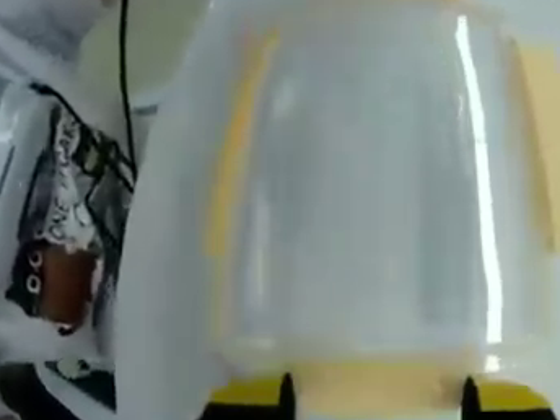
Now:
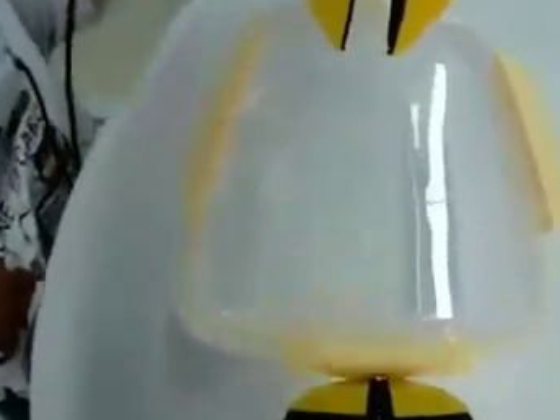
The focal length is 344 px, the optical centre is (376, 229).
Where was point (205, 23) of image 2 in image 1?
[232, 15]
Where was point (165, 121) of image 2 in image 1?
[207, 122]
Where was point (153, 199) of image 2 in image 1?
[205, 198]
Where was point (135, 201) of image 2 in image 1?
[190, 201]
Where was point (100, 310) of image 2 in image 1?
[169, 299]
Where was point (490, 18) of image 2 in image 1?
out of view
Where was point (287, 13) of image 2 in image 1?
out of view
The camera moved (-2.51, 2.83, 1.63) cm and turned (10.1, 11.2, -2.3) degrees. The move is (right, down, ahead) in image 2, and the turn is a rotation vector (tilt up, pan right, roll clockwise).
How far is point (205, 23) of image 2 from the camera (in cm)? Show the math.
Same point in image 1: (232, 15)
Lens distortion: too large to triangulate
Depth ≈ 26.6 cm
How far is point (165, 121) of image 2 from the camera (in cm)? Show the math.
Same point in image 1: (207, 122)
Lens distortion: too large to triangulate
Depth ≈ 20.7 cm
